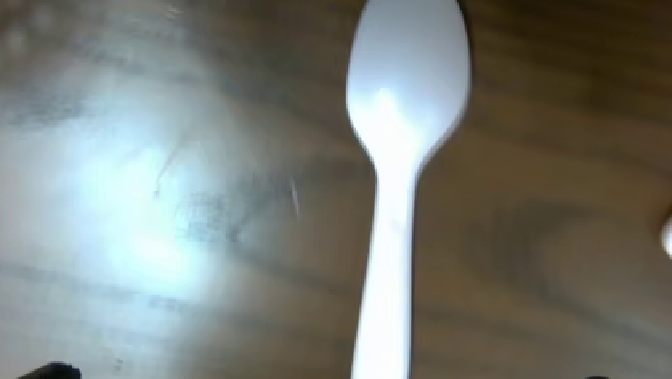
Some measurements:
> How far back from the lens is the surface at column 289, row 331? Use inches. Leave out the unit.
7.3
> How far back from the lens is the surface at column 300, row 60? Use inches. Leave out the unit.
5.7
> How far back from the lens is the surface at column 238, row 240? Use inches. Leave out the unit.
6.6
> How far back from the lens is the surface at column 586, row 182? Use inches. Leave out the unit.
6.7
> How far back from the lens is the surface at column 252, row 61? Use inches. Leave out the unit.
5.7
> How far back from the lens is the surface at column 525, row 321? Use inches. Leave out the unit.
7.7
